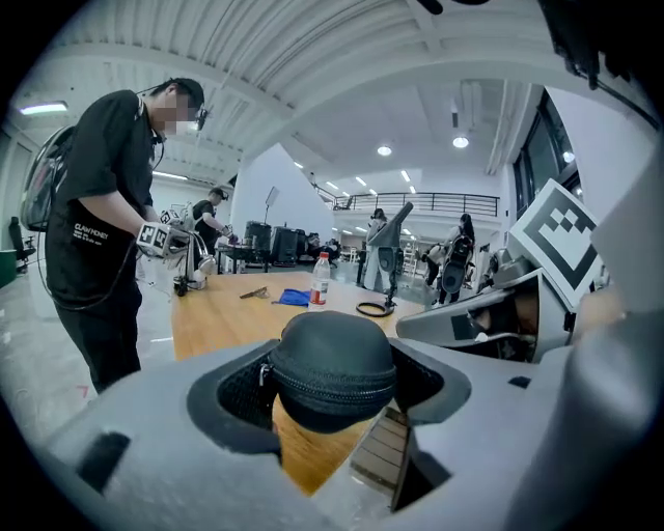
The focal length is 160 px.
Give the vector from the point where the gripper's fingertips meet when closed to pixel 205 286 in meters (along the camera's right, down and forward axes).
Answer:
(-0.594, 0.052, 0.503)

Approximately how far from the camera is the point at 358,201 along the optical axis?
267.98 inches

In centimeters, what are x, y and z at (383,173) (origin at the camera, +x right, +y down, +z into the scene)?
(215.7, -377.8, 581.7)

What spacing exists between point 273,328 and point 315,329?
1.293ft

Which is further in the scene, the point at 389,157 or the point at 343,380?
the point at 389,157

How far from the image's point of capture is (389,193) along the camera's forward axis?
6.091 meters

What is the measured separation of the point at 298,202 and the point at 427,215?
4917 millimetres

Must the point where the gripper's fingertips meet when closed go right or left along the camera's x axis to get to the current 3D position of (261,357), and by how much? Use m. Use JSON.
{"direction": "left", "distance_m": 0.049}

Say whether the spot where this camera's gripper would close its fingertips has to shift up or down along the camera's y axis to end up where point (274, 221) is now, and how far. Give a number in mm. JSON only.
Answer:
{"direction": "up", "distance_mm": 1215}

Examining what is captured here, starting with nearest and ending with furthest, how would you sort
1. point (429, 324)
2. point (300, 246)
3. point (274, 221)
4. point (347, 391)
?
point (347, 391), point (429, 324), point (274, 221), point (300, 246)

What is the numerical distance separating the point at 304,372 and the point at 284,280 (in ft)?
3.126

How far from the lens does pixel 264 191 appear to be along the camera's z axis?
352.8cm

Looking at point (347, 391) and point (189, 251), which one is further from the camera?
point (189, 251)

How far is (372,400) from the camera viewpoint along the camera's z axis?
6.5 cm

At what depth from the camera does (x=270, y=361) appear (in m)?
0.082

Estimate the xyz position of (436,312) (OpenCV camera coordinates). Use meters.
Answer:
(0.088, 0.041, 0.114)

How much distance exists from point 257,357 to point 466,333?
5.43 inches

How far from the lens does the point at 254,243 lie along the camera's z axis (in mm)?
2398

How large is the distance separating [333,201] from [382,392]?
7442mm

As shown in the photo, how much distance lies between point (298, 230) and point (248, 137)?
2.761 m

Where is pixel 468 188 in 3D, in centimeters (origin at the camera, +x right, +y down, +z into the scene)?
(519.3, -289.0, 446.5)

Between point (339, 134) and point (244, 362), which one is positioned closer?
point (244, 362)

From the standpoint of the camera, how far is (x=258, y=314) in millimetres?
481

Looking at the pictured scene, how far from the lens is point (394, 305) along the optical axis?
72.2cm

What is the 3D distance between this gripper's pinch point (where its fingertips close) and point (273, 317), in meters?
0.437

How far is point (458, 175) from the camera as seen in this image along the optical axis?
447.3 centimetres

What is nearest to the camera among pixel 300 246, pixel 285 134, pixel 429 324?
pixel 429 324
